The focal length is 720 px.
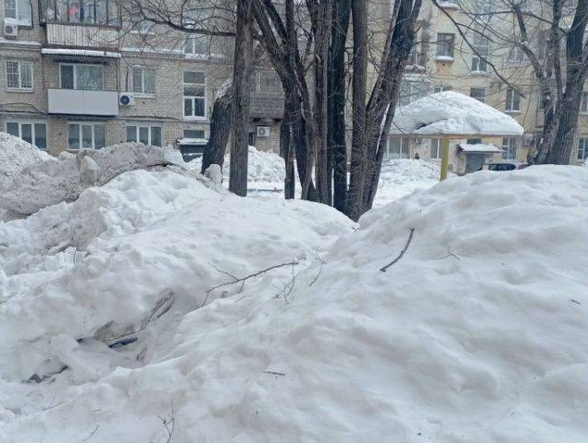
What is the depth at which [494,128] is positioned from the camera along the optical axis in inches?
678

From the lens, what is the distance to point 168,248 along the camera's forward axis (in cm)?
492

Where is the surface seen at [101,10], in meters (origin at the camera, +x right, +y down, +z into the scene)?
(-9.38, -10.23, 35.32)

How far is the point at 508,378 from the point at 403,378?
1.22 feet

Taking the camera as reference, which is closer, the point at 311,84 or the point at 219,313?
the point at 219,313

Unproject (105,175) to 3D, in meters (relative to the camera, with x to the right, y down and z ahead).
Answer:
(-2.43, -0.59, 9.19)

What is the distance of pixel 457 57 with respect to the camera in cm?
4400

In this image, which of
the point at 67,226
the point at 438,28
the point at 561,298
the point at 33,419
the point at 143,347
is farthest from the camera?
the point at 438,28

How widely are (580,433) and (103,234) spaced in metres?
4.89

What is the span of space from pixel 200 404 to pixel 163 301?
66.9 inches

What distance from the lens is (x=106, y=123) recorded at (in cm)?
3676

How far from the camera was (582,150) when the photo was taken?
153 feet

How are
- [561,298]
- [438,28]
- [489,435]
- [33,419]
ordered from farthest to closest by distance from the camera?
[438,28]
[33,419]
[561,298]
[489,435]

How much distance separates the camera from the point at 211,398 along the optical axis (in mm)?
2949

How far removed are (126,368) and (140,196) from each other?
11.8 feet

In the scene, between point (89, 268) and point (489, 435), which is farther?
point (89, 268)

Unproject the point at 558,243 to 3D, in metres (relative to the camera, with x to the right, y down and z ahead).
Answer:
(1.15, 0.10, 3.25)

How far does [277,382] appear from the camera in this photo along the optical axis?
280cm

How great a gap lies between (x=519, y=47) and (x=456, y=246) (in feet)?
36.8

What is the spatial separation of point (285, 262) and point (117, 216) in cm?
246

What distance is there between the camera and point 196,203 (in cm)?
654

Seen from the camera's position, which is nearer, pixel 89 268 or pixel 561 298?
pixel 561 298

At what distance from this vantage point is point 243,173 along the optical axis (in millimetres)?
10202
